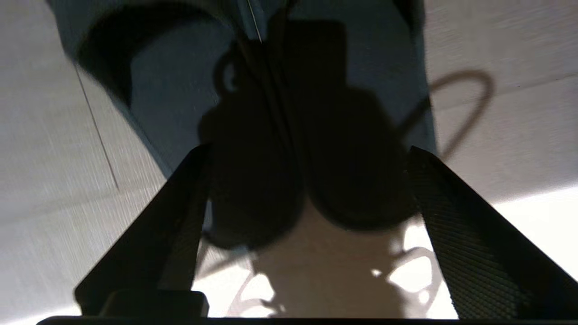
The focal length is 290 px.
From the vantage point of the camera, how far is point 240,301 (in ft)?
0.640

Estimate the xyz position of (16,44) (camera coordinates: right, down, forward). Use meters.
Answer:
(-0.157, -0.069, 0.169)

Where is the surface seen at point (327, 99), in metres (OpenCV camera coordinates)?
(0.023, -0.038, 0.173)

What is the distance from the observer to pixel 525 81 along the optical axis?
0.182 m

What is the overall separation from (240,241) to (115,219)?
0.080 m

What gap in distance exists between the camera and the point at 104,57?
0.551 ft

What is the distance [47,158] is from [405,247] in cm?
23.5

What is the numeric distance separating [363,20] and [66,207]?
0.705 ft

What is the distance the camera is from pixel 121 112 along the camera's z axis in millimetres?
175

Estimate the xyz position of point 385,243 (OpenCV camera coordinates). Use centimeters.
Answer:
(6.5, 5.4, 19.4)

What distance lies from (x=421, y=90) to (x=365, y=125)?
41 mm

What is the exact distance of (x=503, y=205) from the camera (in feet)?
0.634

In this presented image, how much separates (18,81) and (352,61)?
0.197 metres

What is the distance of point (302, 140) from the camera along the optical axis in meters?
0.176

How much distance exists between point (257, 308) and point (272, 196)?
7.9cm

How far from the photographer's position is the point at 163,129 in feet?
0.577

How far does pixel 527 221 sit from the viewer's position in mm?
195

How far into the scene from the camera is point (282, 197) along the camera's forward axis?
0.600 ft
